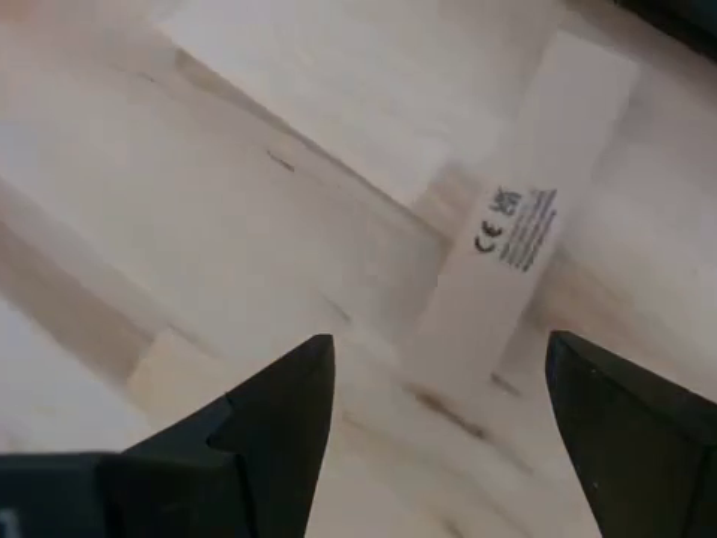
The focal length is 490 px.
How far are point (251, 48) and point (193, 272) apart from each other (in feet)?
0.30

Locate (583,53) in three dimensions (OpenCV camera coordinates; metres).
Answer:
(0.078, -0.075, 0.163)

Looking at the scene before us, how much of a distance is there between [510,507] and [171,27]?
22.8cm

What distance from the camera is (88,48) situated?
212 millimetres

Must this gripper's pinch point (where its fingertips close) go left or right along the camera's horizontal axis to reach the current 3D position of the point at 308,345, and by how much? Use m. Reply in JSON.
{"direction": "left", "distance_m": 0.029}

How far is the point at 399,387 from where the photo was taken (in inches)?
7.16

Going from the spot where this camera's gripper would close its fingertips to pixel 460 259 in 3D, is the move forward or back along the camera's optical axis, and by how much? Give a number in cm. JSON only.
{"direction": "forward", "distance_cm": 6.7}

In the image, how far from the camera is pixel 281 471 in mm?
73

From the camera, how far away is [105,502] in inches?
1.51

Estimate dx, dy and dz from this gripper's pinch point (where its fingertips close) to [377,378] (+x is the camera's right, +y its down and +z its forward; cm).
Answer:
(-1.1, 2.2, 7.6)

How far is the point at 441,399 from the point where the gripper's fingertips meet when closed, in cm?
7.7

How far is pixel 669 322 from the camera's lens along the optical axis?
0.16 m

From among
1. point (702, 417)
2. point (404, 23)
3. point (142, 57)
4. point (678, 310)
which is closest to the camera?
point (702, 417)

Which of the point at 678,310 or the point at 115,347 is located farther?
the point at 115,347

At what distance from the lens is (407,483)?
182 millimetres

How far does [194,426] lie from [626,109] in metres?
0.17

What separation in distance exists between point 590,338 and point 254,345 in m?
0.13

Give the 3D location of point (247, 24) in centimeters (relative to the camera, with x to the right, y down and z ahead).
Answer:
(-4.3, -9.6, 19.4)

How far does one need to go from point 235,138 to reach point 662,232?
16.1 cm

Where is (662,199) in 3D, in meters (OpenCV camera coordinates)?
(0.103, -0.024, 0.157)

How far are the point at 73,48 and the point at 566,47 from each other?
199 millimetres

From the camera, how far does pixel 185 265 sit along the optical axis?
203 mm

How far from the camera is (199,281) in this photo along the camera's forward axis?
20.1 centimetres

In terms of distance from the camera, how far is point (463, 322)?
0.17 metres

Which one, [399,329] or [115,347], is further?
[115,347]

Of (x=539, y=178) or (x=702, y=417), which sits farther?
(x=539, y=178)

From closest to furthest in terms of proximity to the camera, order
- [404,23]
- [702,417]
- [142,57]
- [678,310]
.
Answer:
[702,417] → [678,310] → [404,23] → [142,57]
